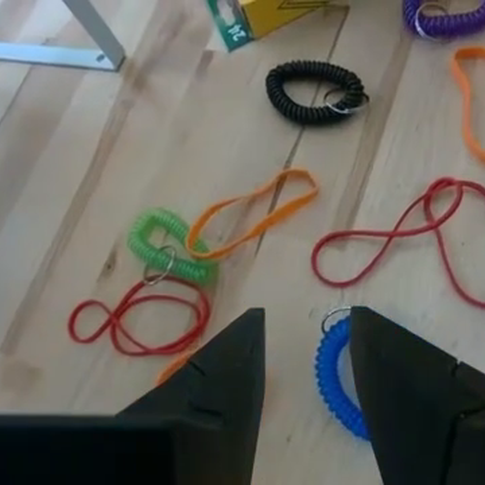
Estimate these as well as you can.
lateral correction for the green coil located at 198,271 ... Left.
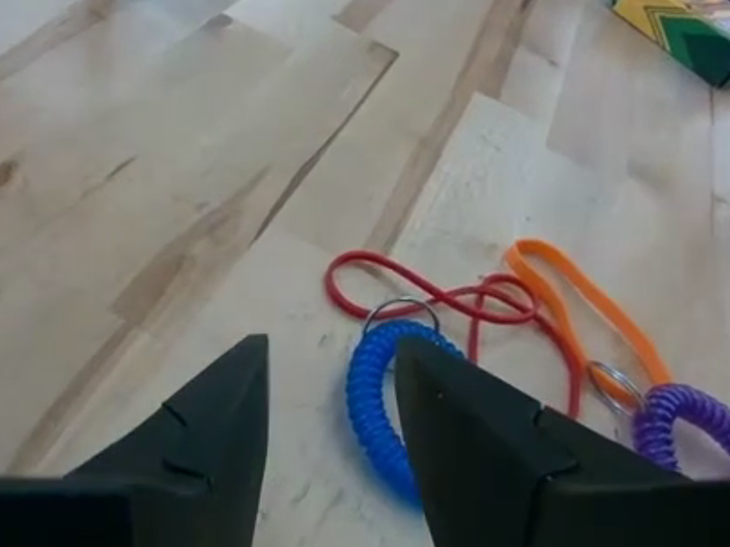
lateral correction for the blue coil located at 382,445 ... Right.
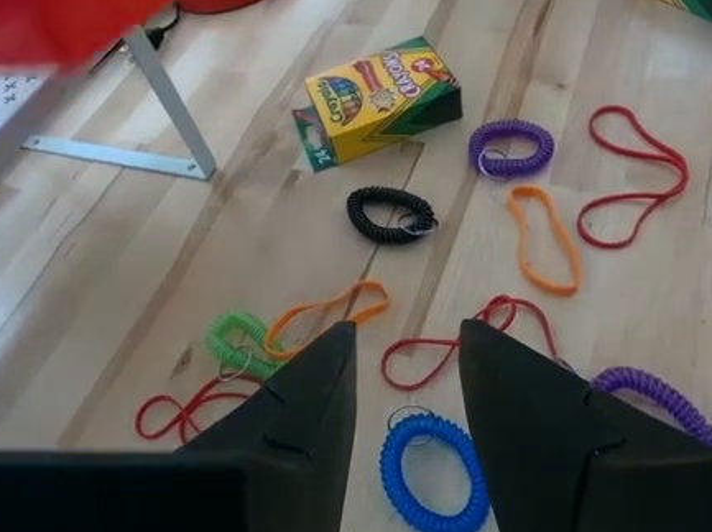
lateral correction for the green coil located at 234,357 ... Left.
